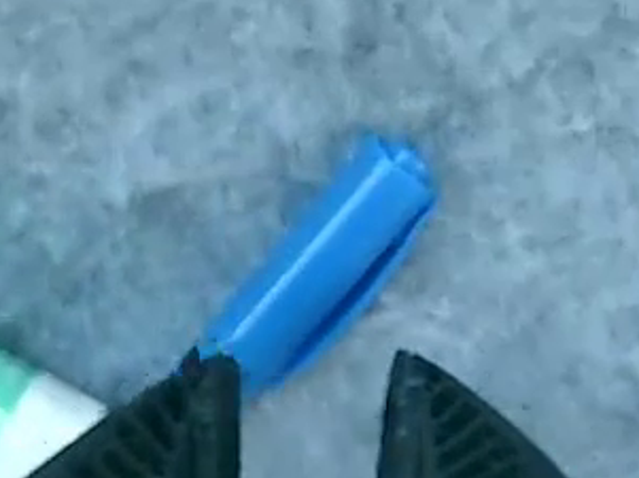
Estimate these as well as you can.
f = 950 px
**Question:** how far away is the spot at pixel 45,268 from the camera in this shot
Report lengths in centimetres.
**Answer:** That's 14.9 centimetres.

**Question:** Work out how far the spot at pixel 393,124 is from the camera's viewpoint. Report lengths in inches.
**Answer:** The spot at pixel 393,124 sits about 5.3 inches away.

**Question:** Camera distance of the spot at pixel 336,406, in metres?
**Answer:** 0.151 metres from the camera.

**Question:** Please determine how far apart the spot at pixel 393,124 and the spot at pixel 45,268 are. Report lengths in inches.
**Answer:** My estimate is 2.3 inches.

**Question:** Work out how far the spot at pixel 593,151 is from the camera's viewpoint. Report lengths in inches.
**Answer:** Its depth is about 5.2 inches.

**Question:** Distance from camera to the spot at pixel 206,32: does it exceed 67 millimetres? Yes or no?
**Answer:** Yes

